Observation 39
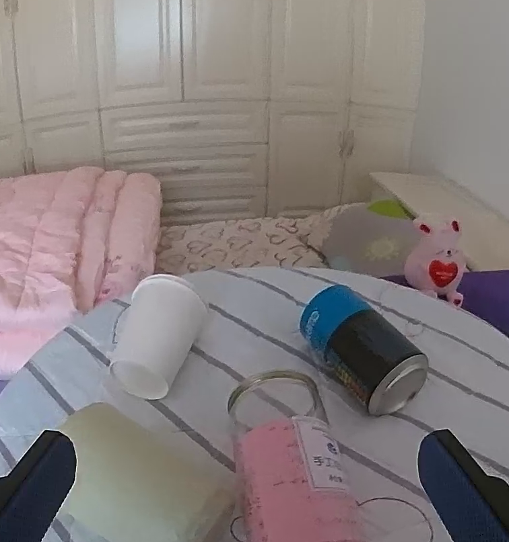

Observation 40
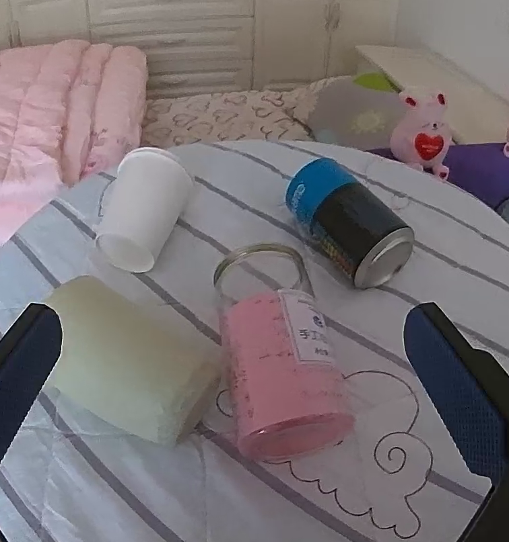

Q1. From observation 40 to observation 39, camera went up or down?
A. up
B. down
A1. A

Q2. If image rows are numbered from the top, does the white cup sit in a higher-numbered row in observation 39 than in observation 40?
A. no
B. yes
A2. B

